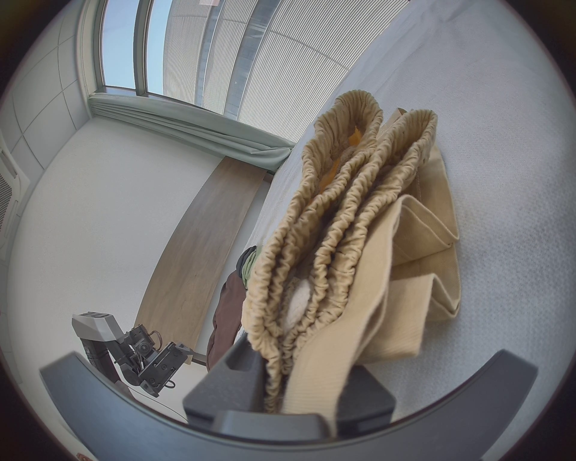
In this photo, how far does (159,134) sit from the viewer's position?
105.6 cm

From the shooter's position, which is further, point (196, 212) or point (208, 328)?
point (196, 212)

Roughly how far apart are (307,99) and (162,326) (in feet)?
5.302

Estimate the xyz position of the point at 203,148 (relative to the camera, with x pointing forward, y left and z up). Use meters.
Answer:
(1.151, 0.720, 0.712)

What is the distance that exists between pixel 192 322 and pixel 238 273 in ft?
1.932

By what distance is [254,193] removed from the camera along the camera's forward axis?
3.878ft

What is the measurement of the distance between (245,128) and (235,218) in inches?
25.67

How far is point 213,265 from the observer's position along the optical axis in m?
0.883

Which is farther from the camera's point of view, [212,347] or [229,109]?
[229,109]

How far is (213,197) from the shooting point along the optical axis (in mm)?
1044

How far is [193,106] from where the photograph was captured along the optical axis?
2.891 ft

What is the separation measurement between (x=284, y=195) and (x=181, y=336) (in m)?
0.931

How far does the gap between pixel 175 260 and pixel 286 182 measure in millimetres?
794

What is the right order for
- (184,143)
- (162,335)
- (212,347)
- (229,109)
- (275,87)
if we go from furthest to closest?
(184,143) → (229,109) → (275,87) → (162,335) → (212,347)

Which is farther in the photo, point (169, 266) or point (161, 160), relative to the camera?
point (161, 160)

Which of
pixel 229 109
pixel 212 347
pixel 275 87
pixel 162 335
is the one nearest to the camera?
pixel 212 347

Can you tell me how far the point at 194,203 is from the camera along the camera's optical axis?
0.981 metres

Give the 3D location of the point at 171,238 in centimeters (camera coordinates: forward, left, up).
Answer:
(84.8, 73.2, -4.3)

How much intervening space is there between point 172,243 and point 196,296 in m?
0.364

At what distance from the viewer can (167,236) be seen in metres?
0.860

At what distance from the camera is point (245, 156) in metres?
1.102

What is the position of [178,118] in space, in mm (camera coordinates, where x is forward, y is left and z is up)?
(890, 848, 882)

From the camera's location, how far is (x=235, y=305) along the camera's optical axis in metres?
0.400
